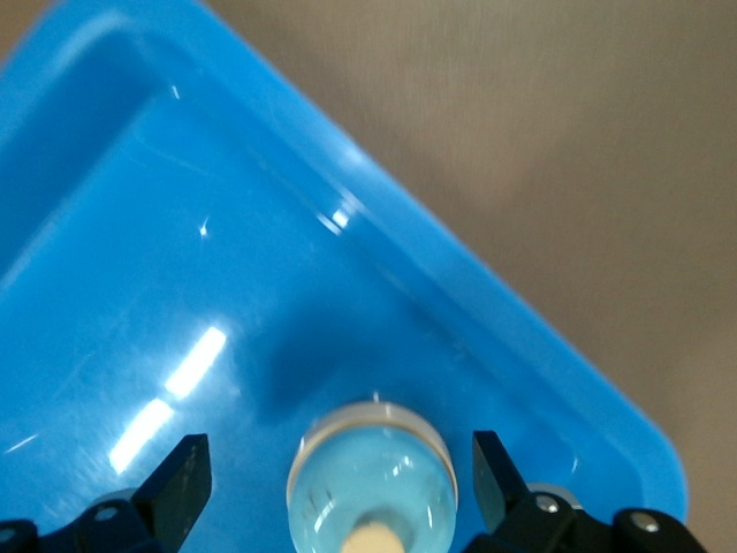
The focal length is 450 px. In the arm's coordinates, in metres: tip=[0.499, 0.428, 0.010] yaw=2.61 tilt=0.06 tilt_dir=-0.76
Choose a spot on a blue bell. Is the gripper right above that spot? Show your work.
Blue bell: pixel (373, 477)
Spot straight below the gripper: (341, 440)
Offset right in the picture ~ 0.013 m
Offset up in the picture ~ -0.004 m
Picture right, in the arm's axes = (cos(yaw), sin(yaw)) = (cos(2.61), sin(2.61)) = (-0.862, 0.507)
Picture up, in the arm's axes = (-sin(yaw), cos(yaw)) = (-0.507, -0.862)
Move = offset right * picture right + offset up * picture up = 0.013 * (-0.862, 0.507) + (-0.004) * (-0.507, -0.862) = (-0.009, 0.010) m
Goal = tip + move = (0.499, 0.428) + (-0.009, 0.010) = (0.490, 0.438) m
Length of the move = sqrt((-0.009)**2 + 0.010**2) = 0.013 m
Lined up (within 0.02 m)? 0.013 < 0.02, so yes
